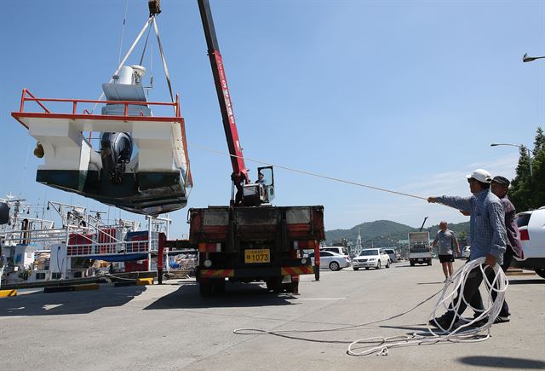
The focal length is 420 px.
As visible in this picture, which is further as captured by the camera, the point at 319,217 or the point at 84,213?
the point at 84,213

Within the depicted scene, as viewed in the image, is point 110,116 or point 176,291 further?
point 176,291

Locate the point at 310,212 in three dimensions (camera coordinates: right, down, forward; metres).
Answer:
(0.82, 0.59, 9.05)

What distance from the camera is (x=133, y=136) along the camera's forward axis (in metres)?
9.06

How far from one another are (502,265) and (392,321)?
5.36 feet

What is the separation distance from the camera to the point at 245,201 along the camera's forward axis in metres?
12.2

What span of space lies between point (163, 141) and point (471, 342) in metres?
7.06

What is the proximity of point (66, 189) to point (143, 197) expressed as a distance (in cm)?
194

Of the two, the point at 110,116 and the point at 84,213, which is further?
the point at 84,213

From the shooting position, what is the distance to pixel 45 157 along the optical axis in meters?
9.19

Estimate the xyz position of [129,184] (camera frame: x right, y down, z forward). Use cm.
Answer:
(-359, -2, 1054)

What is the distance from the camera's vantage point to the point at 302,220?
9016mm

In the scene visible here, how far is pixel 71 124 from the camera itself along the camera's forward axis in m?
9.00

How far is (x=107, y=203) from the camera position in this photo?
41.2 feet

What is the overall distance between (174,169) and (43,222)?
23824 millimetres

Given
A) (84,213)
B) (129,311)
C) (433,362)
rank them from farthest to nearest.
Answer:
1. (84,213)
2. (129,311)
3. (433,362)

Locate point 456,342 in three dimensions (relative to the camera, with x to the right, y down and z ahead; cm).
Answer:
(195, 167, 445)

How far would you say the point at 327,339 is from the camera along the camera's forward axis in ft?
15.9

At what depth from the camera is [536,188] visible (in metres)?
33.5

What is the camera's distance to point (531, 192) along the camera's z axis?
35.3 m

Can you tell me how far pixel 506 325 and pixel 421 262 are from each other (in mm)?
32183

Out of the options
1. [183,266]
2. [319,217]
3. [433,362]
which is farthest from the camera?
[183,266]

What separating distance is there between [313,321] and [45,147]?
6874mm
